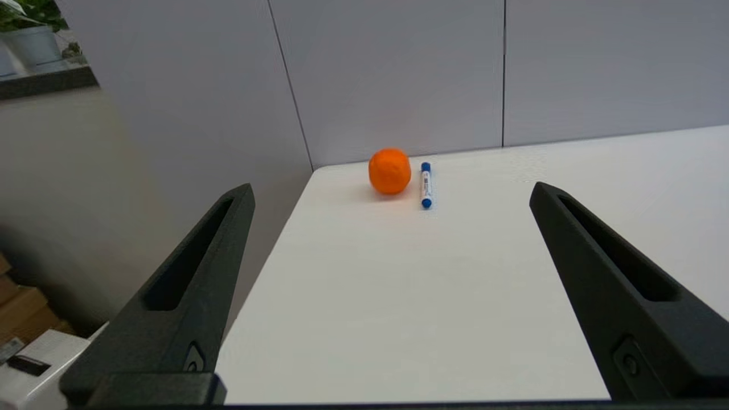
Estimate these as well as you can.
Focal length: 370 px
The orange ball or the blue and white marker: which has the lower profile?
The blue and white marker.
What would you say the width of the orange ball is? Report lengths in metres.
~0.071 meters.
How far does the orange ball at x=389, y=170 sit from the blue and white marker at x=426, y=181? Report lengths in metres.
~0.072 meters.
